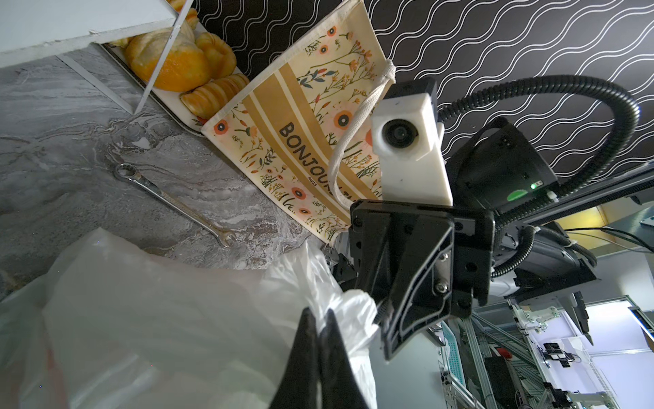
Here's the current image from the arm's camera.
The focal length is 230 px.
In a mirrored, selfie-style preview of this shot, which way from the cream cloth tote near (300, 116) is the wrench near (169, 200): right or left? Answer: right
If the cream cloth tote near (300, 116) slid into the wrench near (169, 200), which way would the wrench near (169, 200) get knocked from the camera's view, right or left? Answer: left
